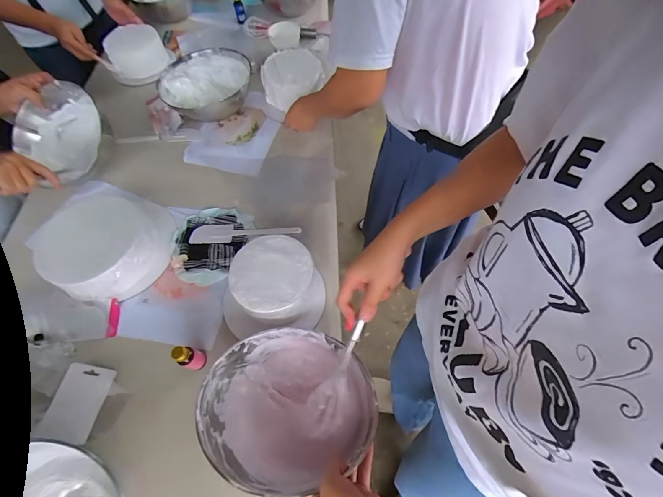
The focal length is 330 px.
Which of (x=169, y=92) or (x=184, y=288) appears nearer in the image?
(x=184, y=288)

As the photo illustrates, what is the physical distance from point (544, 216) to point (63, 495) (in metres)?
0.690

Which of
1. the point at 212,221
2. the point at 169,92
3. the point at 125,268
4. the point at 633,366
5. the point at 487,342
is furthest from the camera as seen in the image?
the point at 169,92

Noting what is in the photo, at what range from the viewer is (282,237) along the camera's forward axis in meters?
0.606

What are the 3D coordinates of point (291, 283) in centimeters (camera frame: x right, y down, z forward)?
(-6.8, 6.0, 55.8)

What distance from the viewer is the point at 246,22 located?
1047 mm

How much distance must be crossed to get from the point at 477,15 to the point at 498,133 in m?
0.203

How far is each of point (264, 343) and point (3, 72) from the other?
1604mm

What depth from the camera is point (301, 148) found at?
82.6 centimetres

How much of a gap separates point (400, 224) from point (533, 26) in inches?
18.93

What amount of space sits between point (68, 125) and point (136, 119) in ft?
1.214

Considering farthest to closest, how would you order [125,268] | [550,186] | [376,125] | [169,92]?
[376,125] → [169,92] → [125,268] → [550,186]

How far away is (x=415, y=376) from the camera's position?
72.8cm

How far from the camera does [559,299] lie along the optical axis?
216 mm

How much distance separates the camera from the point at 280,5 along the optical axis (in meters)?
1.023

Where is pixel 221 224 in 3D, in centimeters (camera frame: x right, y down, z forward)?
(-24.1, -5.2, 71.0)

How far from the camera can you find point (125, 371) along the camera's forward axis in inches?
22.56

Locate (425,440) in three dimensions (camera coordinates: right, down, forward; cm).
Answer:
(20.4, 41.7, 70.8)

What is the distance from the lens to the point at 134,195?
0.758 meters

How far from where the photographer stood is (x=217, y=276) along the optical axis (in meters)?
0.650

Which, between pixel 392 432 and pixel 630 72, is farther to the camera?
pixel 392 432

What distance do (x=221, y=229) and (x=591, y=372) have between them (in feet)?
2.150

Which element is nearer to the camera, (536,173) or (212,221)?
(536,173)
